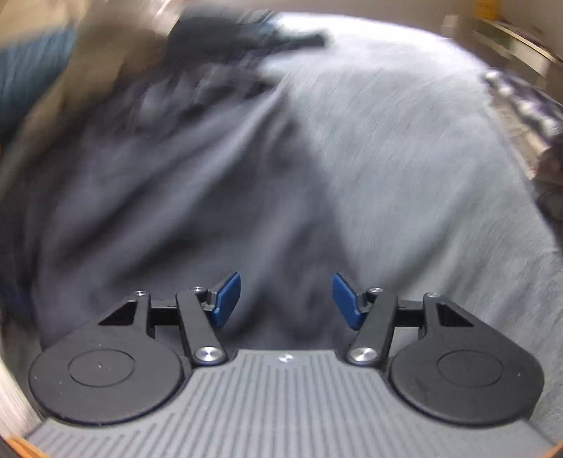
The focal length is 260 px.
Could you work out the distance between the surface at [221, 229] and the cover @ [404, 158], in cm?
about 21.1cm

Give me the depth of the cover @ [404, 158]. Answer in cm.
about 26.9cm

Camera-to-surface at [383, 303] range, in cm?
about 8.6cm

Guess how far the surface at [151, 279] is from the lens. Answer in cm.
about 18.4cm

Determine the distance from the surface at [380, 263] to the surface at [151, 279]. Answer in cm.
about 17.9cm

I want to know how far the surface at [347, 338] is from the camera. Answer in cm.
about 15.2cm

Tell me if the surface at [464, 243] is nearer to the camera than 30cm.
yes

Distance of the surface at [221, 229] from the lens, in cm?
about 20.7cm

